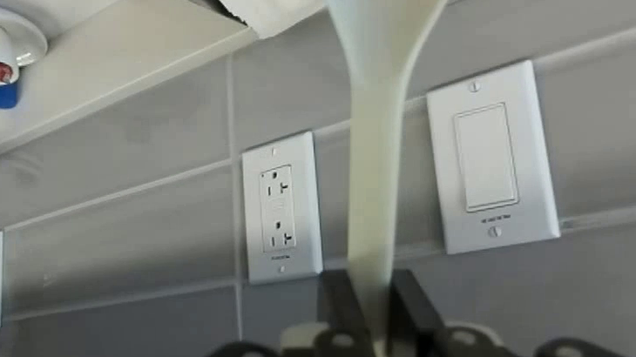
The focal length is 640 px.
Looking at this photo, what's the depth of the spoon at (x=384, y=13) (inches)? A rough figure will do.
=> 6 inches
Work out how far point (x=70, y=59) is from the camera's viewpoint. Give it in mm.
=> 655 millimetres
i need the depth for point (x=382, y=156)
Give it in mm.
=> 155 millimetres
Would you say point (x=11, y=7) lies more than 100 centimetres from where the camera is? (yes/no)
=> no
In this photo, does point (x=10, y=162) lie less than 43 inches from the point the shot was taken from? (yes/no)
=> yes
